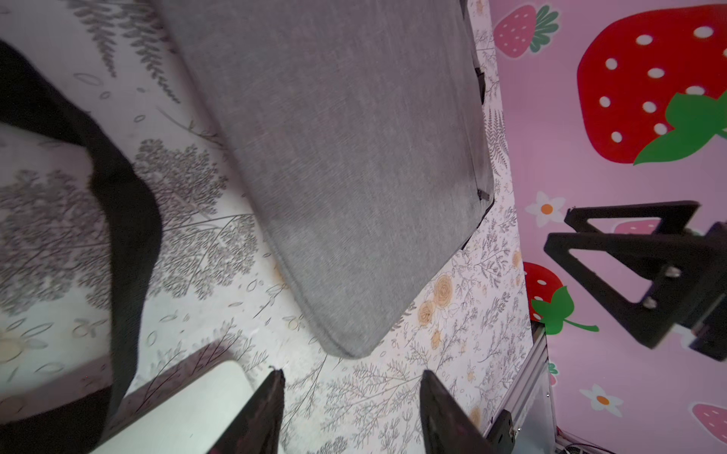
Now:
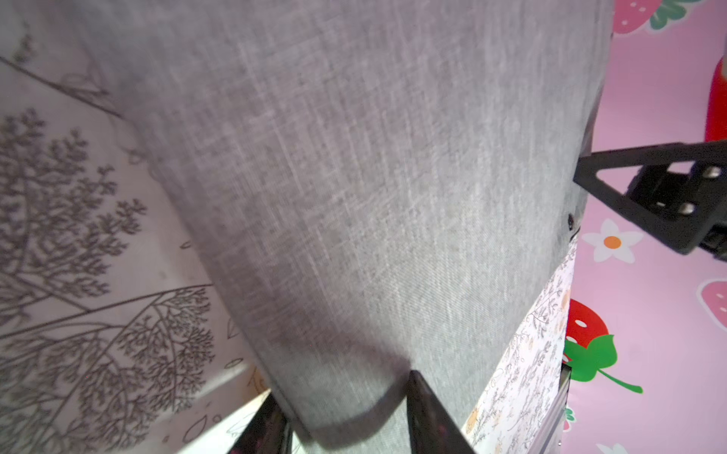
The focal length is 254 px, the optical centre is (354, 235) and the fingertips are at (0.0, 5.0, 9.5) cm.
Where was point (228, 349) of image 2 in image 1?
[263, 246]
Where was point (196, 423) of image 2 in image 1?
[252, 282]
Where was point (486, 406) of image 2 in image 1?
[448, 332]
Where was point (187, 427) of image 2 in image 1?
[248, 283]
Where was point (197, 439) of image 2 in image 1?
[253, 291]
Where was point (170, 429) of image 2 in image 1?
[241, 281]
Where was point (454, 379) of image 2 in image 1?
[383, 275]
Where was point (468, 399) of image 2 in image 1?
[399, 296]
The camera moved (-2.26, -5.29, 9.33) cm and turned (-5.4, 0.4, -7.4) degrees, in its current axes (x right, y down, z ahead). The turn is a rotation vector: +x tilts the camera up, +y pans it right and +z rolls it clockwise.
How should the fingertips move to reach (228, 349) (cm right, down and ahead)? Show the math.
Match in image 1: (263, 246)
Lens distortion: small
With the camera's turn undone = (263, 246) rotated by (5.4, -0.4, 7.4) degrees = (262, 210)
Parallax in y = 210 - 349 = -139 px
Pixels from centre = 210 - 235 = -25 px
Depth = (focal length * move down - pixels from centre * move ahead) / parallax = (254 * (-5.29) - (-25) * 9.33) / (-139) = (-1343.66 - (-233.25)) / (-139) = -1110.41 / (-139) = 8.0 cm
Right of the camera ~ -4.0 cm
Down from the camera ~ 3.3 cm
From the fingertips = (right, down, depth) - fingertips = (-4.0, 3.3, 8.0) - (0.0, 5.0, 9.5) = (-4.0, -1.7, -1.5) cm
Would closing now pinch that exact spot? no
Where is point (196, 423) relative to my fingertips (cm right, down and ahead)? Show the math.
Match in image 1: (252, 282)
Lens distortion: small
With the camera's turn undone = (252, 282) rotated by (5.4, -0.4, 7.4) degrees = (247, 244)
Parallax in y = 244 - 423 = -179 px
Pixels from centre = 244 - 235 = 9 px
Depth = (focal length * move down - pixels from centre * move ahead) / parallax = (254 * (-5.29) - 9 * 9.33) / (-179) = (-1343.66 - 83.97) / (-179) = -1427.63 / (-179) = 8.0 cm
Right of the camera ~ -4.9 cm
Down from the camera ~ 5.5 cm
From the fingertips = (right, down, depth) - fingertips = (-4.9, 5.5, 8.0) - (0.0, 5.0, 9.5) = (-4.9, 0.5, -1.5) cm
Would closing now pinch that exact spot? maybe
